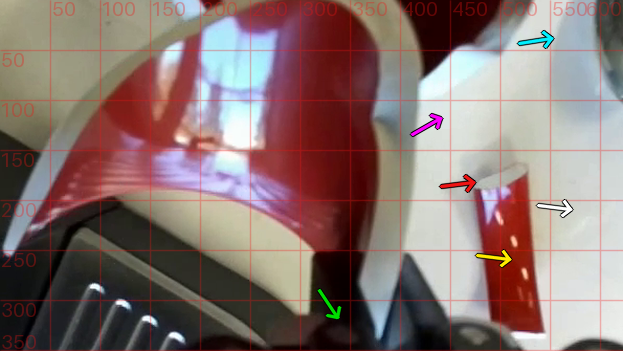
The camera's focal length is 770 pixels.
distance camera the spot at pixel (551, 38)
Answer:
256mm
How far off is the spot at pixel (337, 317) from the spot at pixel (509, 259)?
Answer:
137mm
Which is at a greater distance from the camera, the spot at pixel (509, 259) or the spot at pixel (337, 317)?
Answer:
The spot at pixel (509, 259)
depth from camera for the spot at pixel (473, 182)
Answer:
267mm
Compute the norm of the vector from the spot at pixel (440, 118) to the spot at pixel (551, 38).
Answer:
41mm
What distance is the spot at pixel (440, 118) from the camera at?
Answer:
267mm
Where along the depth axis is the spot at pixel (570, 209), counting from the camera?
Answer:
262mm
